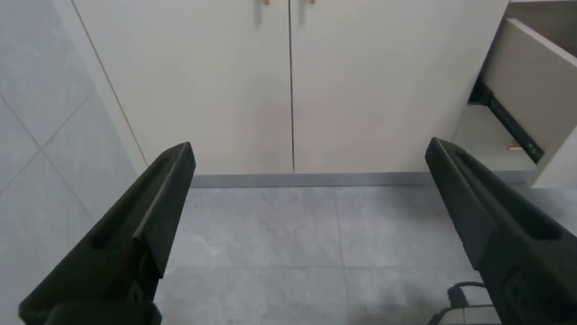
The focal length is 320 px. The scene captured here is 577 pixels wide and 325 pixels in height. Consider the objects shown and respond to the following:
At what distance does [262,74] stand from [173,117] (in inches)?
9.73

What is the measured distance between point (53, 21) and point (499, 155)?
3.488 ft

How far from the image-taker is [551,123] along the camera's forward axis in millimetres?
507

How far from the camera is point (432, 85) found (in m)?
0.69

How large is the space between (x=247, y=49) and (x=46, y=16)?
358mm

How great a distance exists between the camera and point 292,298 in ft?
2.41

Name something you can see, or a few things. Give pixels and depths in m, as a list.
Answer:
- double cabinet doors (289, 83): 0.692 m

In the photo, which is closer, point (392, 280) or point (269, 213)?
point (392, 280)

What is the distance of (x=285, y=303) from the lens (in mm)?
727

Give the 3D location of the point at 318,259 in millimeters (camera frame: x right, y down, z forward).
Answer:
(78, 250, 808)

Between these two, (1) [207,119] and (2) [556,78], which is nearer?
(2) [556,78]

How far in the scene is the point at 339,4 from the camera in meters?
0.57

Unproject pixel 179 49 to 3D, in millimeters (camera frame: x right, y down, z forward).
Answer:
(-221, -228, 637)

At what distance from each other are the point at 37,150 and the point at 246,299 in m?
0.52

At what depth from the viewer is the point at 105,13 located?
1.917 feet

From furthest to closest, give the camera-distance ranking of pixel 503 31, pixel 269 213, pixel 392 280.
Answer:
pixel 269 213 > pixel 392 280 > pixel 503 31

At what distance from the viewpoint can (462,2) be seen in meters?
0.57

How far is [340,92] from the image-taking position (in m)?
0.71
